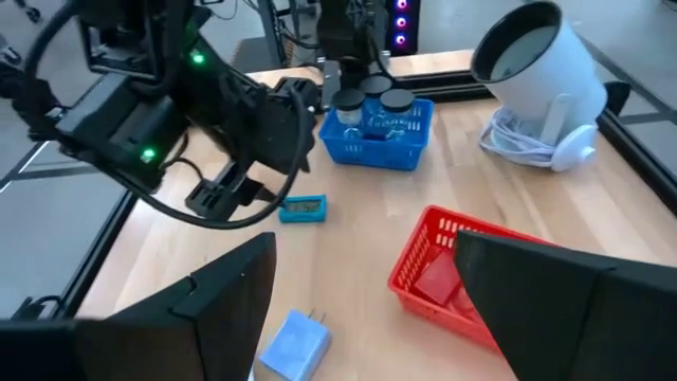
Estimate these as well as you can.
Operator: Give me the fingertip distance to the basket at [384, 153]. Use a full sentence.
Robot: Measured at the fingertips, my distance to the basket at [384, 153] is 15.2 in.
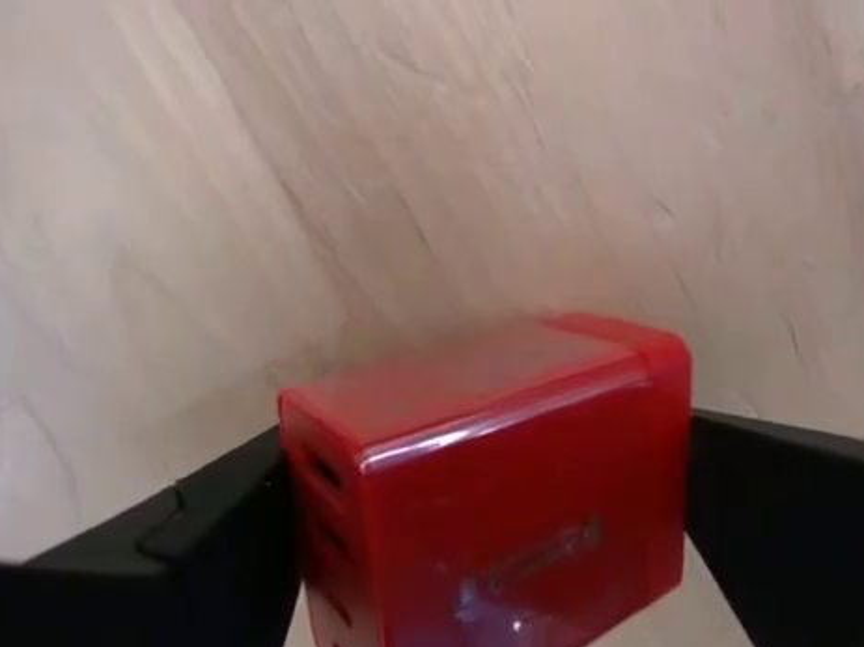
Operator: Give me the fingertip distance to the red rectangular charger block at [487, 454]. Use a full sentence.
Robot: Measured at the fingertips, my distance to the red rectangular charger block at [487, 454] is 1.4 in.
